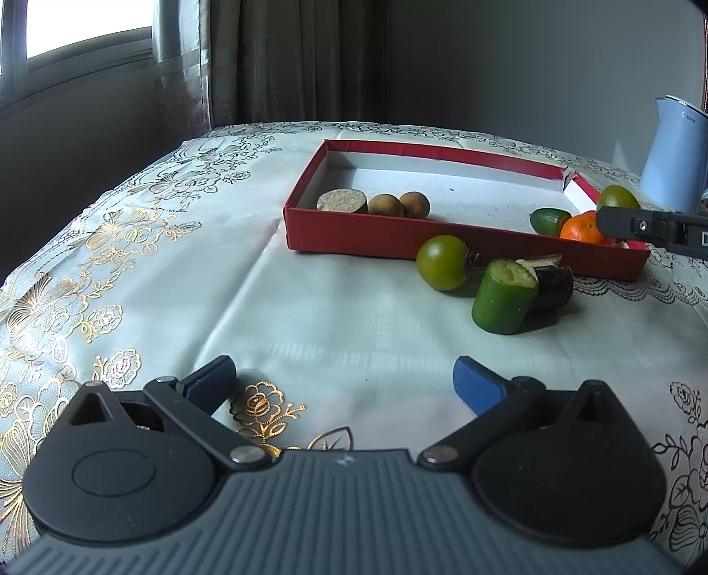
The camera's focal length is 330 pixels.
[request] Is the green tomato at pixel (443,260) small enough across to fit a 70 mm opening? Write 1 for yes and 0 for no.
[reply] 1
[request] Find the distance between the box and the camera. In mm, please. Leave out the unit.
[reply] 318
